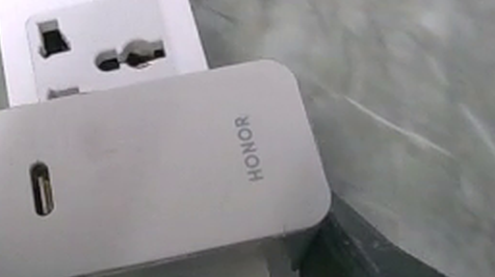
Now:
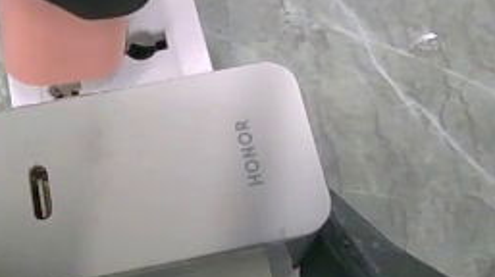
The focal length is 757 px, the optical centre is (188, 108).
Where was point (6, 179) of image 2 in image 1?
moved
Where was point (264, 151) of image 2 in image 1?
moved
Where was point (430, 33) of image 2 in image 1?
out of view
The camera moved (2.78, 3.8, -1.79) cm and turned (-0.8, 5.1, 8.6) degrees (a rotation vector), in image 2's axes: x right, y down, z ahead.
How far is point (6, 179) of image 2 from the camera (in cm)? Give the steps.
Same point in image 1: it moved, so can't triangulate
Estimated depth ≈ 11.3 cm
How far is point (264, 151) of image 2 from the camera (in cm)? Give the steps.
Same point in image 1: it moved, so can't triangulate
Estimated depth ≈ 11.3 cm
